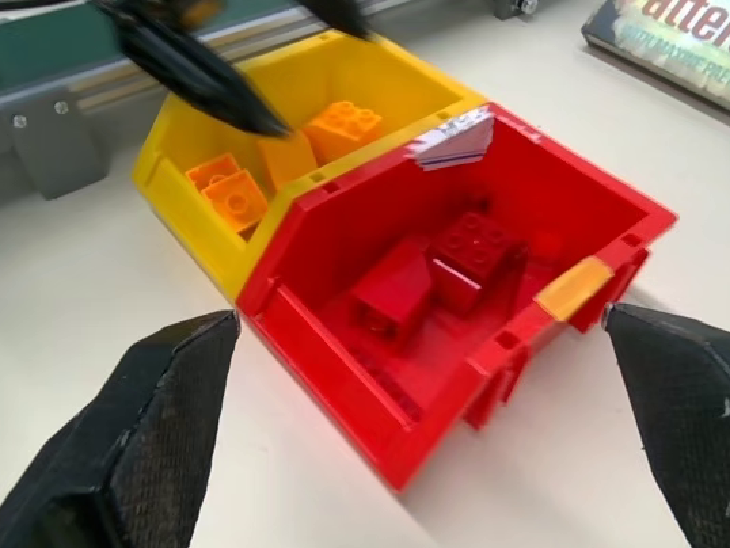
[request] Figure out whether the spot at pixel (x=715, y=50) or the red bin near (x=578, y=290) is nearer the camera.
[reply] red bin near (x=578, y=290)
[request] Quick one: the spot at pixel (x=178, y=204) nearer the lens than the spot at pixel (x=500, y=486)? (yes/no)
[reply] no
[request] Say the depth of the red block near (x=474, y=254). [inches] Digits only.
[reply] 10.9
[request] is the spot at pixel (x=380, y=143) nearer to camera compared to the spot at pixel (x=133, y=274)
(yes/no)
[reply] yes
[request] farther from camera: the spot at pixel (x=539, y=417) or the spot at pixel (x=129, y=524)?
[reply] spot at pixel (x=539, y=417)
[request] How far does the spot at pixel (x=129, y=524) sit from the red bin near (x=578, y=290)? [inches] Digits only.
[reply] 7.8
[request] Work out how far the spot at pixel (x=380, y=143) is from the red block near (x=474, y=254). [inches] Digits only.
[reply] 2.9
